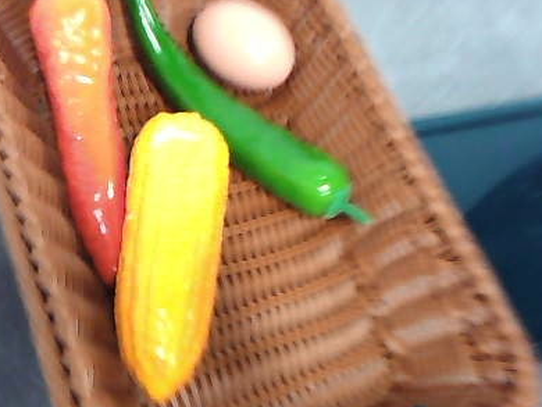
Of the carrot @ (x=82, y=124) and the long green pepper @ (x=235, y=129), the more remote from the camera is the long green pepper.
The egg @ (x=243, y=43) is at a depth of 347 mm.
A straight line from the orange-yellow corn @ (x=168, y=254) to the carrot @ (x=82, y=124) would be 76 mm long.
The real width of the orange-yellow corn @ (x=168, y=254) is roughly 44 mm.
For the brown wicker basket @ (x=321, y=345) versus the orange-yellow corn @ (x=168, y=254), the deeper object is the brown wicker basket.
